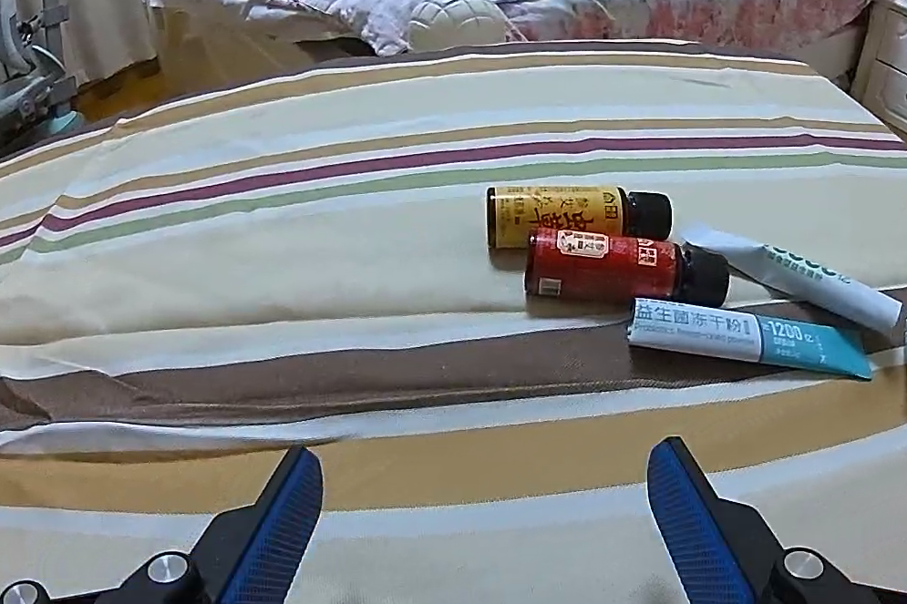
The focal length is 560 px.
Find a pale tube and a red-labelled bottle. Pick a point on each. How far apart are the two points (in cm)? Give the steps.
Pale tube: pixel (794, 275), depth ≈ 18.8 cm
Red-labelled bottle: pixel (621, 267), depth ≈ 18.2 cm
Offset in the image plane ≈ 7.1 cm
Depth offset = 18.8 - 18.2 = 0.6 cm
Total distance = √(offset in the image plane² + depth offset²) = √(7.1² + 0.6²) = 7.1 cm
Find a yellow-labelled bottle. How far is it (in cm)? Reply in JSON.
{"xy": [572, 218], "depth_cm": 20.3}
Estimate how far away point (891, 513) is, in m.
0.132
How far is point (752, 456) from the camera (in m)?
0.151
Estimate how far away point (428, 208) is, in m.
0.238
